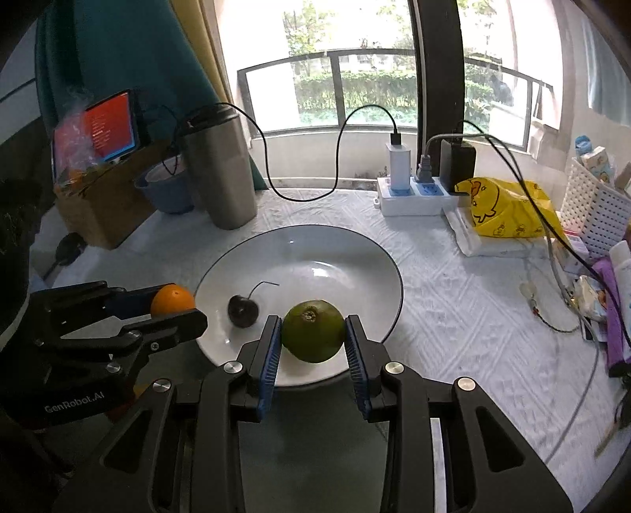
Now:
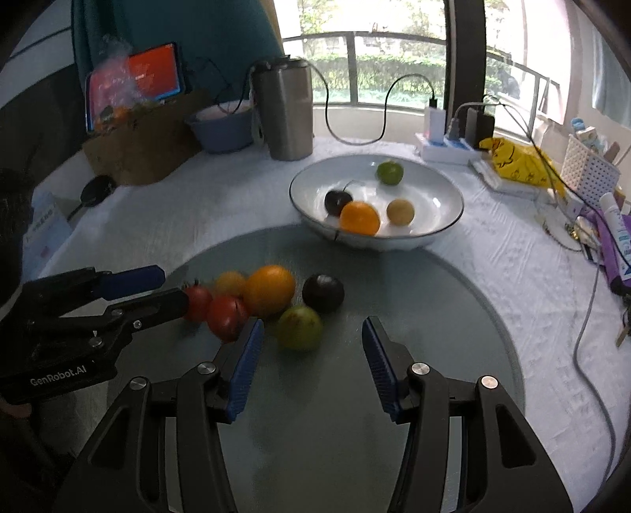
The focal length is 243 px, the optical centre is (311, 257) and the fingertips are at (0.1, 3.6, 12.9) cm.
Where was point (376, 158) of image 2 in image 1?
[310, 231]
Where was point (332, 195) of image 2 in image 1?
[235, 303]
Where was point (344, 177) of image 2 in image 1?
[258, 269]
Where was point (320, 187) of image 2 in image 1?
[230, 284]
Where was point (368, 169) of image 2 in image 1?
[289, 252]
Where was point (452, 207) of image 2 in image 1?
[389, 302]
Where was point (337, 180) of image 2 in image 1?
[250, 276]
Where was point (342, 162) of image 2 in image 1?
[262, 245]
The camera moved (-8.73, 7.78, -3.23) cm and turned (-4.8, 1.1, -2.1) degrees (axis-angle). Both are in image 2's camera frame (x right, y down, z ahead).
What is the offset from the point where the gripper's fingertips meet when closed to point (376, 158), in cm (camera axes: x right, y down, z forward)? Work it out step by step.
Match in image 1: (310, 231)
Lens distortion: too large to triangulate
Estimated depth ≈ 28.9 cm
Right of the camera ≈ 8.4 cm
Down from the camera ≈ -12.9 cm
From the fingertips = (right, down, depth) - fingertips = (8.4, -12.9, 28.9) - (0.1, 3.6, 12.9) = (8.3, -16.5, 16.0) cm
Is that point where the fingertips would close? no
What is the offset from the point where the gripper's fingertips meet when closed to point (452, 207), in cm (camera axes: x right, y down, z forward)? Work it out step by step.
Match in image 1: (389, 302)
Lens distortion: too large to triangulate
Estimated depth ≈ 20.6 cm
Right of the camera ≈ 13.8 cm
Down from the camera ≈ -4.9 cm
From the fingertips = (right, down, depth) - fingertips = (13.8, -4.9, 20.6) - (0.1, 3.6, 12.9) = (13.7, -8.5, 7.7) cm
Is that point where the fingertips would close? no
